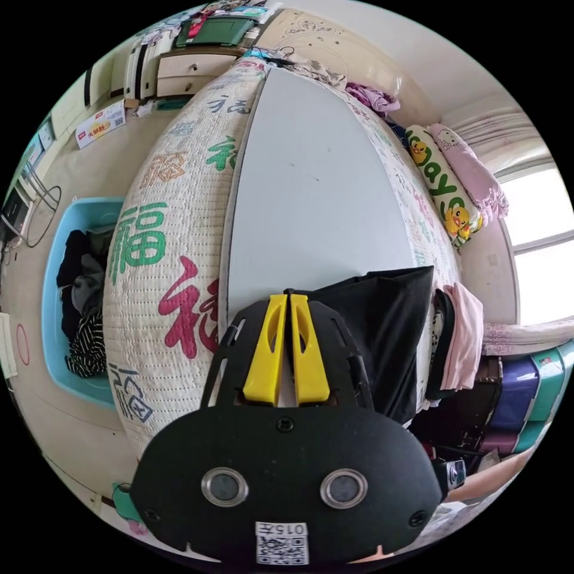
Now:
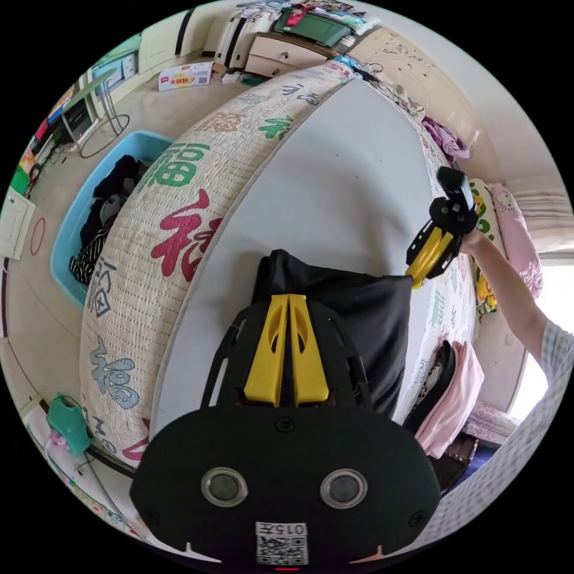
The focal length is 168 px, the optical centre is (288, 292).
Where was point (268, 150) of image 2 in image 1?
[227, 184]
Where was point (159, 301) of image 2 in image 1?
[198, 383]
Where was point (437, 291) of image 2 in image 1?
[415, 251]
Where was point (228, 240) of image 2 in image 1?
[237, 300]
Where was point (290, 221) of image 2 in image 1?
[282, 255]
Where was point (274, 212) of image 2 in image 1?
[265, 253]
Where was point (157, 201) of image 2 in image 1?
[141, 287]
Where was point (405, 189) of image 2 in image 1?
[360, 169]
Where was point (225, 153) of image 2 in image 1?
[185, 204]
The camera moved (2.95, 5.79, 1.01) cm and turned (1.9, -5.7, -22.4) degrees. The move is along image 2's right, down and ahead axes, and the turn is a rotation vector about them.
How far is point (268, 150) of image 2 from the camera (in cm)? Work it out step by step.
Same point in image 1: (227, 184)
Lens distortion: too large to triangulate
Estimated depth ≈ 22.6 cm
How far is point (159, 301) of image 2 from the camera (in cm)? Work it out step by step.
Same point in image 1: (198, 383)
Lens distortion: too large to triangulate
Estimated depth ≈ 16.8 cm
